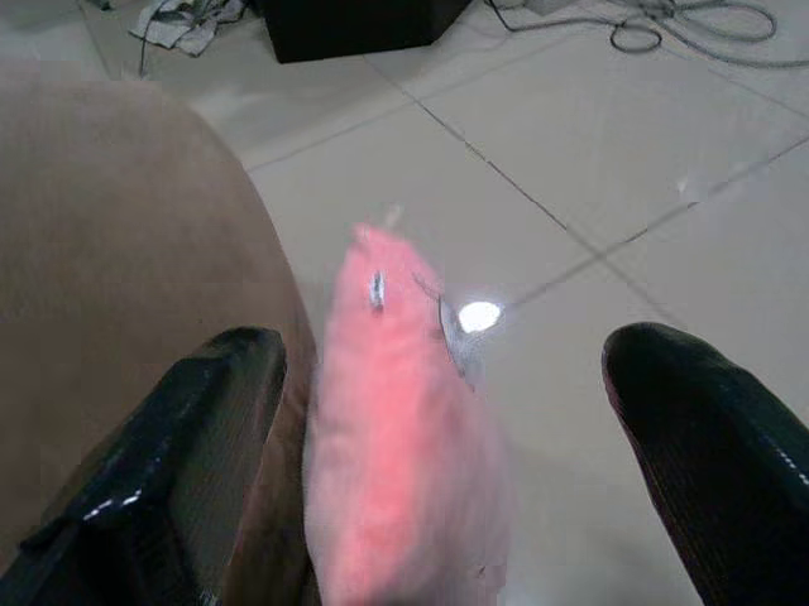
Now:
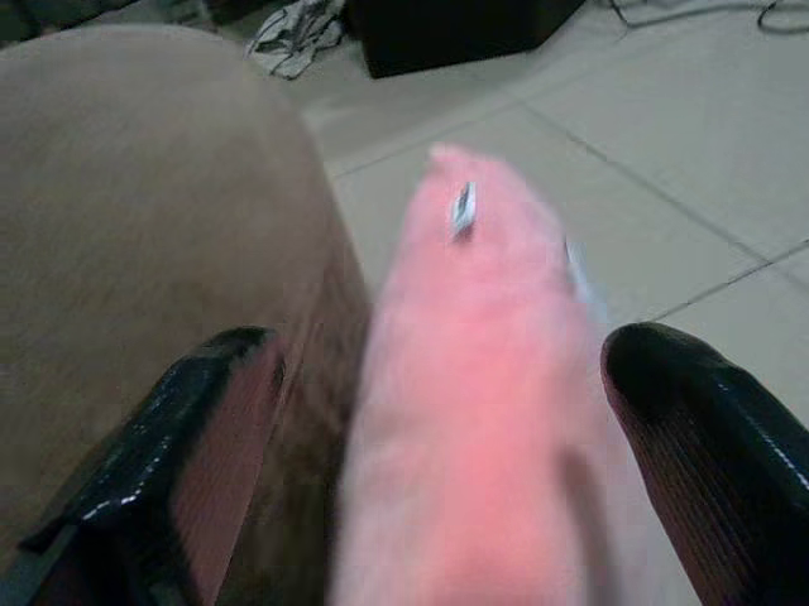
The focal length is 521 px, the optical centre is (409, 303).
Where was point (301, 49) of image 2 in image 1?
[202, 23]
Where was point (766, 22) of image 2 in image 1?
[616, 41]
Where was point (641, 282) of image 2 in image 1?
[509, 272]
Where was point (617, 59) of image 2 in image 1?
[499, 64]
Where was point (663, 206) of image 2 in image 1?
[528, 207]
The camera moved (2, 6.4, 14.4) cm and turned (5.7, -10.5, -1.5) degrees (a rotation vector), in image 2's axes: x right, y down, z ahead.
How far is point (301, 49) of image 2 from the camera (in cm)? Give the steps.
Same point in image 1: (202, 23)
Lens distortion: small
Corrected for the turn = (202, 23) rotated by (-5.7, 10.5, 1.5) degrees = (319, 95)
Disparity in y = 95 − 49 = 46 px
Pixels from centre = 95 − 303 = -208 px
Depth = (focal length × move down − pixels from centre × move ahead) / disparity = (521 × 6.4 − (-208) × 14.4) / 46 = (3334.4 − (-2995.2)) / 46 = 6329.6 / 46 = 137.6 cm
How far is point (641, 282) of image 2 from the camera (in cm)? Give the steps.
Same point in image 1: (509, 272)
Lens distortion: small
Corrected for the turn = (509, 272) rotated by (-5.7, 10.5, 1.5) degrees = (613, 328)
Disparity in y = 328 − 282 = 46 px
Pixels from centre = 328 − 303 = 25 px
Depth = (focal length × move down − pixels from centre × move ahead) / disparity = (521 × 6.4 − 25 × 14.4) / 46 = (3334.4 − 360) / 46 = 2974.4 / 46 = 64.7 cm
